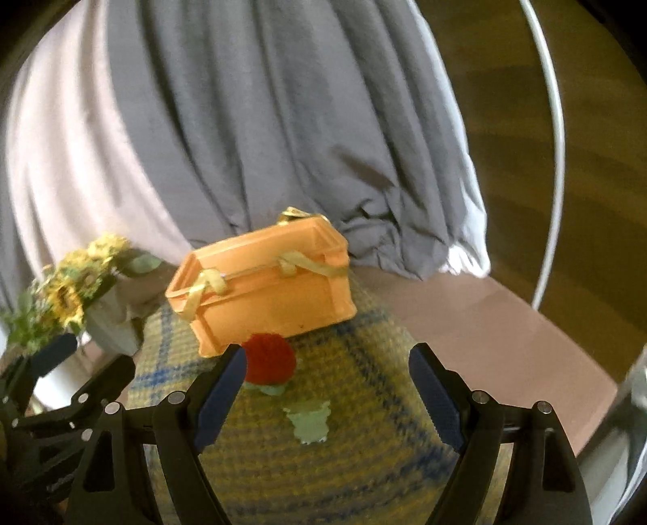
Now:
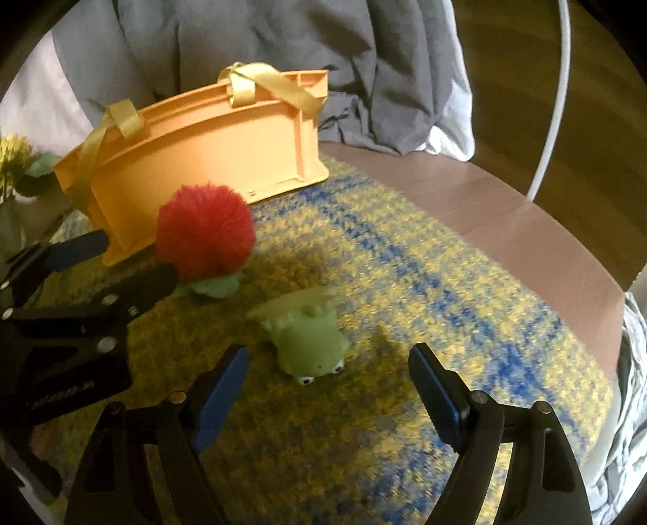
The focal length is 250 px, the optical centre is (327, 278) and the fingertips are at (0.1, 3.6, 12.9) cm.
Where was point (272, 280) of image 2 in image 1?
[303, 389]
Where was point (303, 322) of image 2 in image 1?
[305, 418]
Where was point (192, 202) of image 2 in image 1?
[258, 344]
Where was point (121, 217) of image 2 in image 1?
[213, 331]
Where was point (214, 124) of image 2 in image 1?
[272, 288]
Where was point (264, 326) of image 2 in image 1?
[287, 416]
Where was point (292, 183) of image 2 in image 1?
[329, 320]
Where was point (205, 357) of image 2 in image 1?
[259, 425]
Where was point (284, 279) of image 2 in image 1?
[310, 389]
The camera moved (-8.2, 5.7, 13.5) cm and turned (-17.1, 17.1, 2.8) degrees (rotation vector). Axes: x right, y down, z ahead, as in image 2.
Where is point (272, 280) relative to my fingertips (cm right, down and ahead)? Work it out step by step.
Match in image 1: (303, 389)
Lens distortion: small
Corrected for the turn = (303, 389) rotated by (17.1, -17.1, -2.8) degrees = (232, 315)
Shift in x = 232 - 272 = -40 px
Pixels from centre = 232 - 327 = -95 px
Depth = (focal length × move right - pixels from centre × move ahead) / shift = (250 × (-8.2) - (-95) × 13.5) / (-40) = (-2050 - (-1282.5)) / (-40) = -767.5 / (-40) = 19.2 cm
Right of the camera = (x - centre x) × depth / focal length = (272 - 327) × 19.2 / 250 = -4.2 cm
Down from the camera = (y - centre y) × depth / focal length = (280 - 278) × 19.2 / 250 = 0.2 cm
From the fingertips = (right, down, depth) - fingertips = (-4.2, 0.2, 19.2) - (0.1, 3.6, 12.9) = (-4.3, -3.4, 6.3) cm
Between the fingers? no
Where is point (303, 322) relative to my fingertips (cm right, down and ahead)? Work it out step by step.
Match in image 1: (305, 418)
Lens distortion: large, but it mostly cancels out here
Corrected for the turn = (305, 418) rotated by (17.1, -17.1, -2.8) degrees = (237, 340)
Shift in x = 237 - 303 = -66 px
Pixels from centre = 237 - 327 = -90 px
Depth = (focal length × move right - pixels from centre × move ahead) / shift = (250 × (-8.2) - (-90) × 13.5) / (-66) = (-2050 - (-1215)) / (-66) = -835 / (-66) = 12.7 cm
Right of the camera = (x - centre x) × depth / focal length = (303 - 327) × 12.7 / 250 = -1.2 cm
Down from the camera = (y - centre y) × depth / focal length = (322 - 278) × 12.7 / 250 = 2.2 cm
From the fingertips = (right, down, depth) - fingertips = (-1.2, 2.2, 12.7) - (0.1, 3.6, 12.9) = (-1.3, -1.4, -0.2) cm
Between the fingers? maybe
